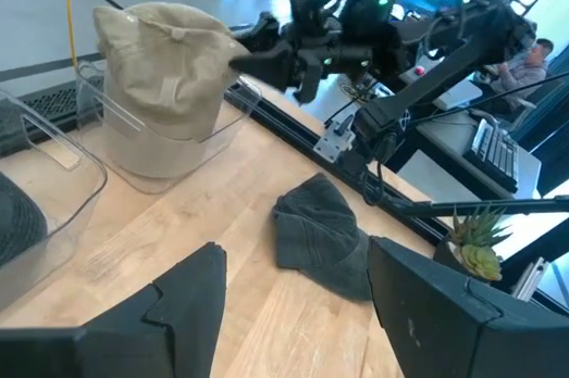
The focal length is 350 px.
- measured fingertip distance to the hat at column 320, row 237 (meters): 0.395
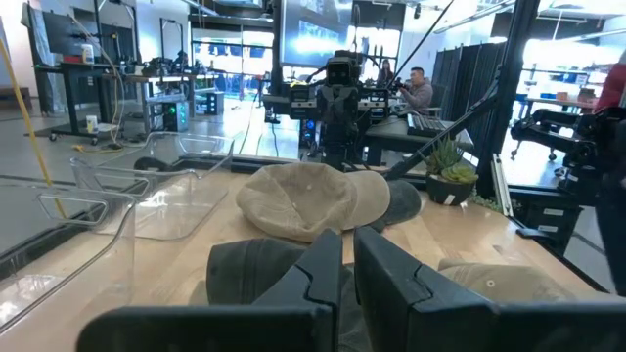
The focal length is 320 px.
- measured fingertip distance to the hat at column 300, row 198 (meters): 0.433
